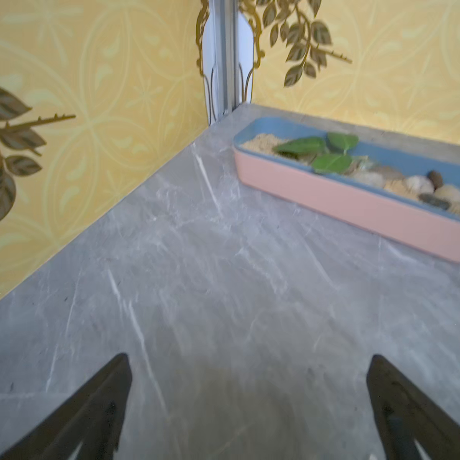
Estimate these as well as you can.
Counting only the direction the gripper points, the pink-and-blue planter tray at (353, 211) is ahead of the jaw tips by 0.169 metres.
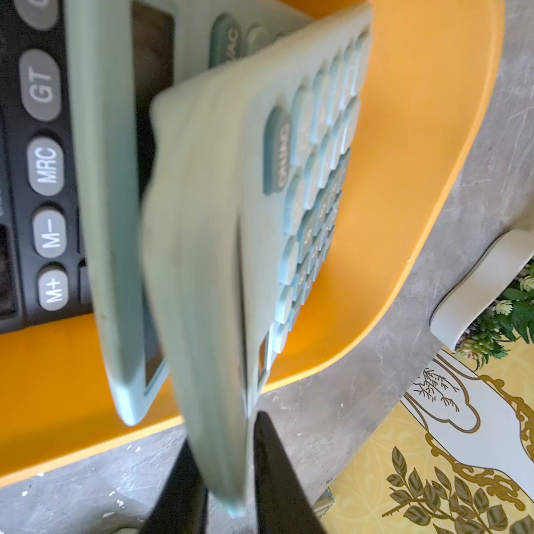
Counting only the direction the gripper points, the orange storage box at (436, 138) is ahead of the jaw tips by 0.081 metres.
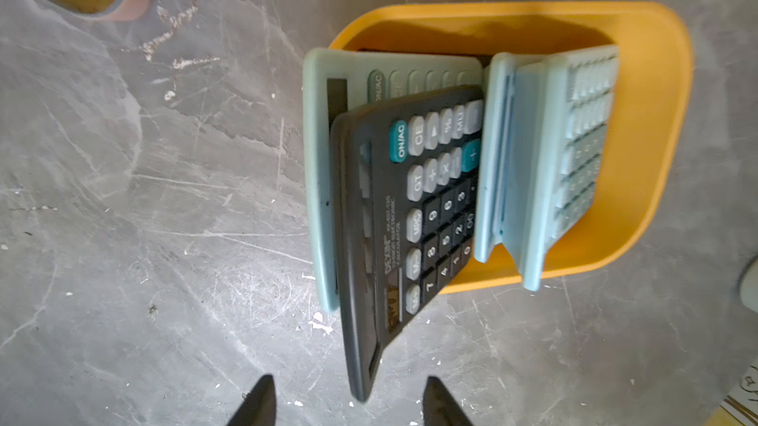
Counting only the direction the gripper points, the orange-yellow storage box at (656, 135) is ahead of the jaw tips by 0.159 metres.
